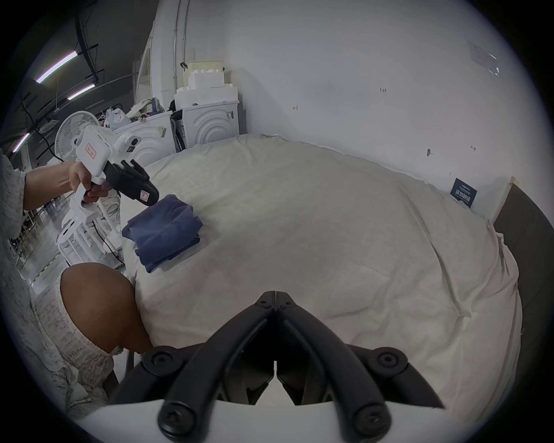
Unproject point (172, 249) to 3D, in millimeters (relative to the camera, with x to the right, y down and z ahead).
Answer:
(-206, 55, 280)

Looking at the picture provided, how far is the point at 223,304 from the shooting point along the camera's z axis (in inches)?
9.19

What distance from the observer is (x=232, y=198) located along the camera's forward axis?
1.536 feet

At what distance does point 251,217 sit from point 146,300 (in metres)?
0.306

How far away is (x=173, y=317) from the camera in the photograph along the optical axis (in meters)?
0.206

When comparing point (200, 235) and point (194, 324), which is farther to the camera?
point (200, 235)

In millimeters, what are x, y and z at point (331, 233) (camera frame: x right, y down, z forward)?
(122, 27, 354)

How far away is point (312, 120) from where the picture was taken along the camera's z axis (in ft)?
3.393

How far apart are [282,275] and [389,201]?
42.8 cm

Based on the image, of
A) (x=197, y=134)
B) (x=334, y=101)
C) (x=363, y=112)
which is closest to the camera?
(x=363, y=112)

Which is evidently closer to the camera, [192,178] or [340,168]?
[192,178]

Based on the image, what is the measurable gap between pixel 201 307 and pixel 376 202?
20.67 inches

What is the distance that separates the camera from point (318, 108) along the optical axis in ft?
3.096

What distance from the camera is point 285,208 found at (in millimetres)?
426

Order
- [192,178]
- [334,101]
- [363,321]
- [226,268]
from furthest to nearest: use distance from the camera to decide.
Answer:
[334,101] → [192,178] → [226,268] → [363,321]

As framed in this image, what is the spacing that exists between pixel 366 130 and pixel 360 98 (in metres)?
0.210

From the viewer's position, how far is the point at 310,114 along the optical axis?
1.016 meters

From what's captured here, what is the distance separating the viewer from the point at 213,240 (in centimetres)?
34.2

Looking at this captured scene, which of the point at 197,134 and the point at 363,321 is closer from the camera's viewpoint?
the point at 363,321

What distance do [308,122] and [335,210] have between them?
0.958 meters

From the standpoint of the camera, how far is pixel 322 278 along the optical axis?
270 mm

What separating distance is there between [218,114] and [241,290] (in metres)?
1.487

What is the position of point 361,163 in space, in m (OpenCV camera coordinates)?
(0.439, -0.303, 0.747)
